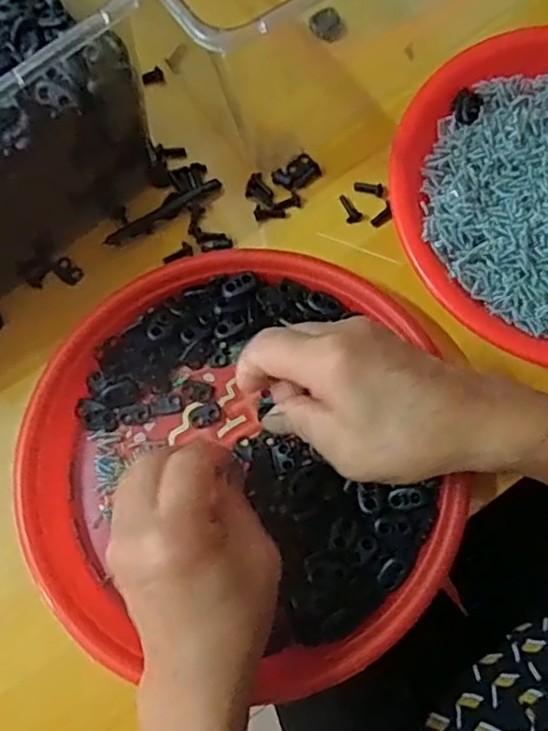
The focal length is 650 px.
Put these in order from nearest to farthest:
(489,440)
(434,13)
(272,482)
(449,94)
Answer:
(489,440), (272,482), (449,94), (434,13)

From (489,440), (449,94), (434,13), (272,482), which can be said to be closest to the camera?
(489,440)

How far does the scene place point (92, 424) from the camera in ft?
1.267

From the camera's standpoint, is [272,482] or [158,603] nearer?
[158,603]

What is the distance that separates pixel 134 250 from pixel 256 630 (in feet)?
0.806

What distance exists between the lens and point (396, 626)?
0.326 metres

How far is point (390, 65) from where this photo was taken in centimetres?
44.4

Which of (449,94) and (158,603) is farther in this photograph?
(449,94)

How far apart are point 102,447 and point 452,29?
36.5cm

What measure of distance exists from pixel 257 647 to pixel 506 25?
428 millimetres

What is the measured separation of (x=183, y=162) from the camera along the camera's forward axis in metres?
0.431

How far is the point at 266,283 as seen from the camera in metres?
0.381

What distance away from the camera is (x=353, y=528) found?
34.4cm

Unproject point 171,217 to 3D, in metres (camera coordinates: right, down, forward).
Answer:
(-0.063, -0.093, 0.422)

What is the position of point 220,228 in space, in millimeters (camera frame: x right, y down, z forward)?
(-32, -85, 415)

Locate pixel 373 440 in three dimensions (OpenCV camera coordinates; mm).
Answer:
(43, 32, 271)

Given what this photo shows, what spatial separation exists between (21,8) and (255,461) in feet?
0.960

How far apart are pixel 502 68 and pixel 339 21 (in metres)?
0.116

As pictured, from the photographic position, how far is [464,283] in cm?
37.5

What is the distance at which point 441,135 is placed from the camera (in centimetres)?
40.5

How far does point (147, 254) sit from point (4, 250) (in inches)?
3.27

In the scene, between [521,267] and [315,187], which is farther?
[315,187]

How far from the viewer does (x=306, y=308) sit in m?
0.380
